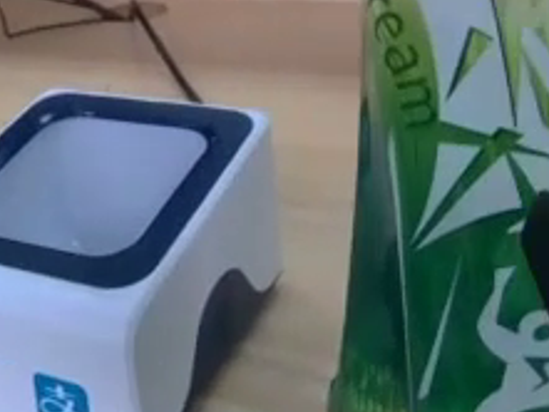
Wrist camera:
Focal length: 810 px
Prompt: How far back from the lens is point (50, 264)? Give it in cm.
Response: 22.2 centimeters

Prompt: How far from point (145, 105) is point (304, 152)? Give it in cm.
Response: 12.9 centimeters

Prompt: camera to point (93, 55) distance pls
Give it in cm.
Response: 54.0 centimeters

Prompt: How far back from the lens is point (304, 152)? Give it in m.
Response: 0.403 meters

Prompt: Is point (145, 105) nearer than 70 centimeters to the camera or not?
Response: Yes

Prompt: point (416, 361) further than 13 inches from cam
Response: No

